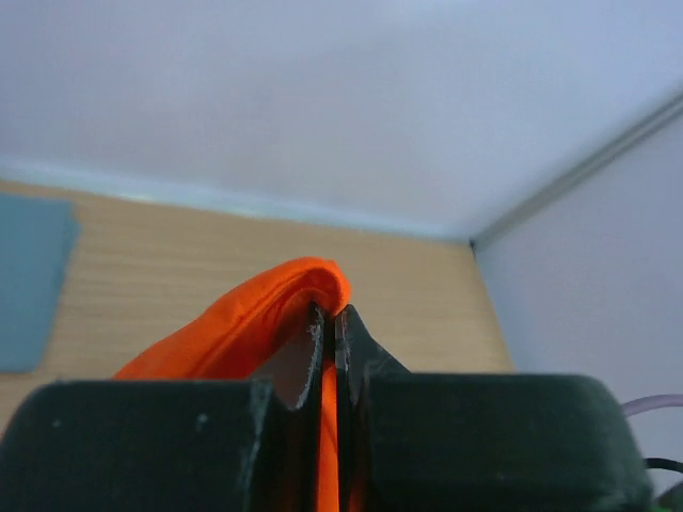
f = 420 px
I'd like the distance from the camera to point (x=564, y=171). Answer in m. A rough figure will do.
Roughly 0.87 meters from the viewpoint.

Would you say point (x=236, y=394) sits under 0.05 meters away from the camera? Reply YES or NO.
YES

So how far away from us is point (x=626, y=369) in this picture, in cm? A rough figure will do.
Somewhere near 77 centimeters.

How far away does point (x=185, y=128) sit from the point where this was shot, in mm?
Approximately 582 millimeters.

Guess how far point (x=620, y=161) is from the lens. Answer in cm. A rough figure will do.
It's 81 centimeters away.

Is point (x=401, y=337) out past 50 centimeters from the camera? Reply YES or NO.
YES

